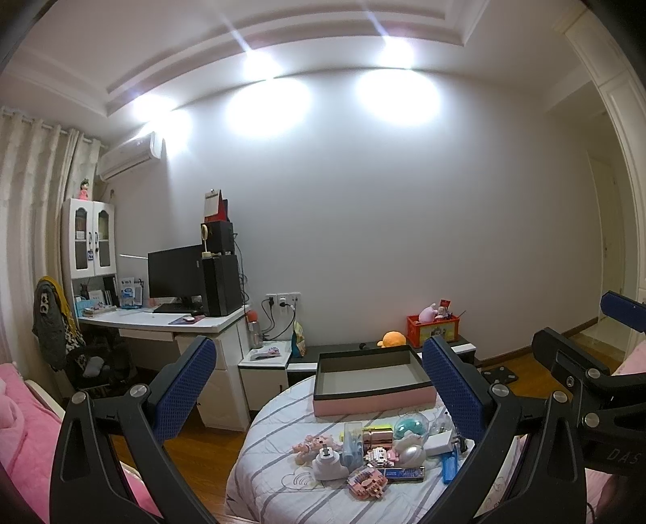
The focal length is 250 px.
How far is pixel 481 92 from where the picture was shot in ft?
4.89

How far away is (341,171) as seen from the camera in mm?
1640

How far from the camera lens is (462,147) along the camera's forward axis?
1.55m

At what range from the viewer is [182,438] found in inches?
43.90

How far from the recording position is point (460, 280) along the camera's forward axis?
160.9cm

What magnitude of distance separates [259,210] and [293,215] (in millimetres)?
247

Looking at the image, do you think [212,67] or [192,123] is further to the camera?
[192,123]

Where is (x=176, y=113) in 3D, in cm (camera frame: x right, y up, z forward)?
(-132.7, 143.6, 174.3)

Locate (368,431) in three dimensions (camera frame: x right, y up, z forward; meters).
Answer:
(0.089, -0.291, 0.360)

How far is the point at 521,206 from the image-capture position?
5.006 feet

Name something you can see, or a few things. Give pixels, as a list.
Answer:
- round desk (279, 488)

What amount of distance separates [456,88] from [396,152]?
999 mm

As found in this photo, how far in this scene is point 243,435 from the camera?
1233 millimetres

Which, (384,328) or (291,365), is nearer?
(291,365)

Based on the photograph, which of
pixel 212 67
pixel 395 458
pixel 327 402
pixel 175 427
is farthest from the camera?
pixel 212 67

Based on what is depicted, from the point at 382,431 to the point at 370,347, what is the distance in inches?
47.89

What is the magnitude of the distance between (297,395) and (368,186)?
1433 mm

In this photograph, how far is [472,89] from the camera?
4.918ft
